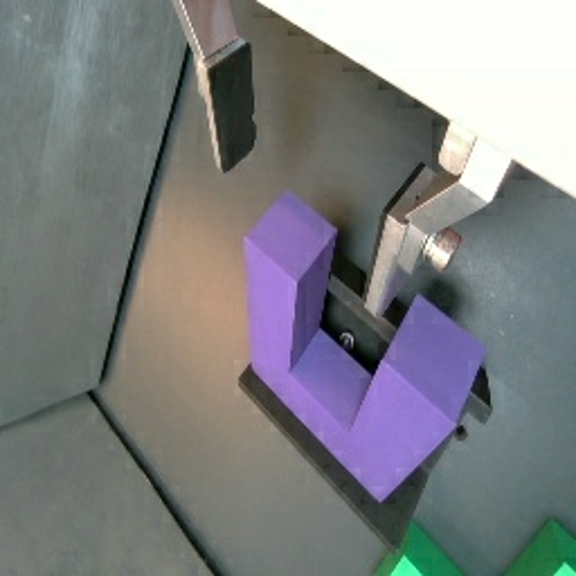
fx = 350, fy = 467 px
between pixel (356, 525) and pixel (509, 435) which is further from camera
Pixel (356, 525)
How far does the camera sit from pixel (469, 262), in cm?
Around 19.7 centimetres
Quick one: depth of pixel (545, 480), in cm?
Around 18.8 centimetres
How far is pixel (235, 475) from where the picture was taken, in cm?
Around 28.8 centimetres
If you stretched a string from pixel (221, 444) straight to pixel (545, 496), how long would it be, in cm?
Around 21.9 centimetres
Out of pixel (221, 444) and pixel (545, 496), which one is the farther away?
Pixel (221, 444)
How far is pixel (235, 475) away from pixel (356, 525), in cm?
Around 10.2 centimetres
